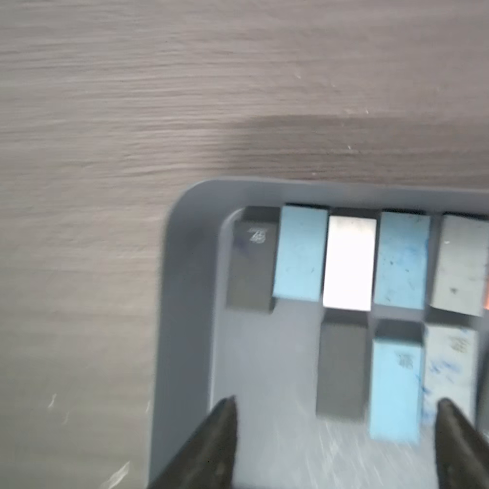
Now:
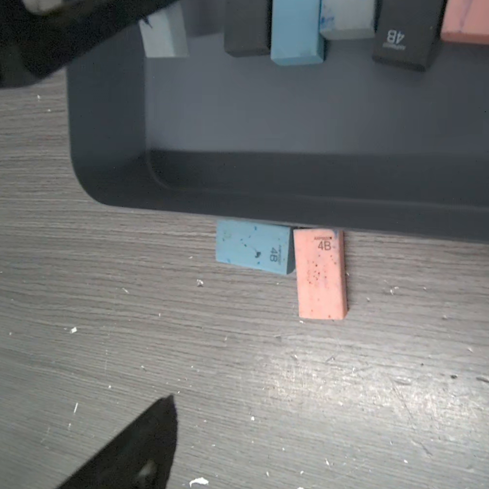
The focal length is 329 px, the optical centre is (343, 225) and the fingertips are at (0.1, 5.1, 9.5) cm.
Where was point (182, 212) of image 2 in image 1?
out of view
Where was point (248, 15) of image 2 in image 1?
[344, 389]
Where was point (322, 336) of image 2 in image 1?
out of view
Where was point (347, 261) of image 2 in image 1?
out of view
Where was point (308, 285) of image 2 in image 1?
out of view
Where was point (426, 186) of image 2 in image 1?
out of view
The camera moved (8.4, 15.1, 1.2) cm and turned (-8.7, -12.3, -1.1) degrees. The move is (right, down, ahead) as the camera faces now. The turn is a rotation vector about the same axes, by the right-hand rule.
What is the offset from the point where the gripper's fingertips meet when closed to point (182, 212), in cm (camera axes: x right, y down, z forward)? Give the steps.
In image 1: out of view, so can't triangulate
Depth ≈ 15.7 cm
Right of the camera = (x - centre x) · depth / focal length = (182 - 343) · 15.7 / 329 = -7.7 cm
Down from the camera = (y - centre y) · depth / focal length = (212 - 225) · 15.7 / 329 = -0.6 cm
From the fingertips = (right, down, depth) - fingertips = (-7.7, -0.6, 15.7) - (0.1, 5.1, 9.5) = (-7.8, -5.7, 6.2) cm
Would closing now pinch that exact spot? no
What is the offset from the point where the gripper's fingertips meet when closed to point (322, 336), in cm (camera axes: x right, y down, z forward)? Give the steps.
In image 1: out of view, so can't triangulate
Depth ≈ 17.9 cm
Right of the camera ≈ -1.2 cm
Down from the camera ≈ 5.6 cm
From the fingertips = (right, down, depth) - fingertips = (-1.2, 5.6, 17.9) - (0.1, 5.1, 9.5) = (-1.3, 0.5, 8.4) cm
Would closing now pinch that exact spot? no
